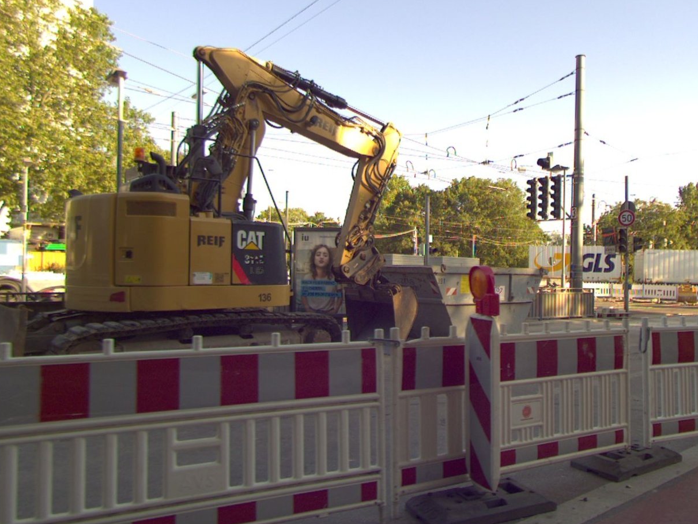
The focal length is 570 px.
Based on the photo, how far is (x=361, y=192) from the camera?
32.8 ft

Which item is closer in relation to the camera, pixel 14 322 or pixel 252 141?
pixel 14 322

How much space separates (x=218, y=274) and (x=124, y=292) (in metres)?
1.10

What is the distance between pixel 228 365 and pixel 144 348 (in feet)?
3.77

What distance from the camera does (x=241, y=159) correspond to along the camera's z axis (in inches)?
337

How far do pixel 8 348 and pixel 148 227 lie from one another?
6.05ft

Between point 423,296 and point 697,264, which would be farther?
point 697,264

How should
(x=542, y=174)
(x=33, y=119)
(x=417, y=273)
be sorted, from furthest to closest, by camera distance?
(x=33, y=119)
(x=542, y=174)
(x=417, y=273)

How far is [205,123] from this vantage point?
8.48 metres

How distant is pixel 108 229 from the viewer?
6994 millimetres

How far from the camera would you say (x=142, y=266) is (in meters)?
6.95

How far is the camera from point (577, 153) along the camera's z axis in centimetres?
1778

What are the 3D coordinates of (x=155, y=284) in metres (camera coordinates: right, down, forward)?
(-2.27, 0.26, 6.94)

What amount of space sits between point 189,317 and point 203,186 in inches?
70.2

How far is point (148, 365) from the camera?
274 inches

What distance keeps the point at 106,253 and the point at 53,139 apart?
31.2m

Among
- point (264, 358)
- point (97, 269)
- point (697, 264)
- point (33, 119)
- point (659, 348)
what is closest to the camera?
point (659, 348)

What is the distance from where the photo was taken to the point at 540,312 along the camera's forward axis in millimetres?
17235

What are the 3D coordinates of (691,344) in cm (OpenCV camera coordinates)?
(291, 67, 457)

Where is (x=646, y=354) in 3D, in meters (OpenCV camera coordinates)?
(2.30, 0.68, 4.19)

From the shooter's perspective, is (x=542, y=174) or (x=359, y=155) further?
(x=542, y=174)

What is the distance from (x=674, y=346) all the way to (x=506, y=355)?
177 cm

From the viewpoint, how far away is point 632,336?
11.7 m
